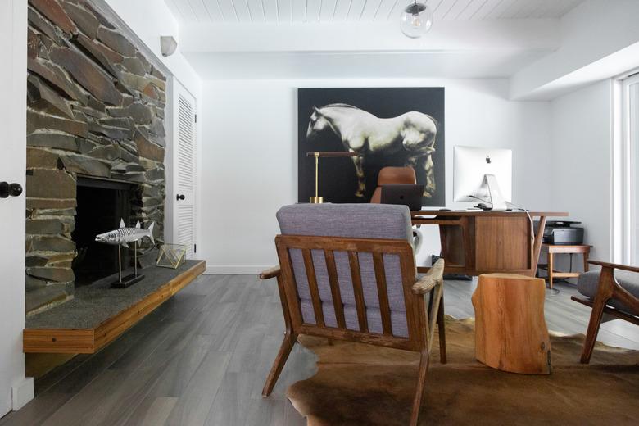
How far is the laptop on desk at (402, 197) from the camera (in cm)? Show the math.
Edge pixels: (380, 194), (423, 197)
True size: about 33.3 cm
Size in the image = sqrt((423 - 380)^2 + (197 - 194)^2) = 43 px
Focal length: about 370 px
Distance from the camera = focal length * true size / size in the image = 370 * 33.3 / 43 = 286.5 cm
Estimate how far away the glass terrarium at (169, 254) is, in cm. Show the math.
Edge pixels: (157, 256), (186, 256)
True size: about 24.3 cm
Size in the image = 186 - 157 = 29 px
Distance from the camera = focal length * true size / size in the image = 370 * 24.3 / 29 = 310.0 cm
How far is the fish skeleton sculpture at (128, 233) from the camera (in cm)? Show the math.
Edge pixels: (95, 237), (154, 241)
True size: about 37.7 cm
Size in the image = sqrt((154 - 95)^2 + (241 - 237)^2) = 59 px
Distance from the camera = focal length * true size / size in the image = 370 * 37.7 / 59 = 236.4 cm
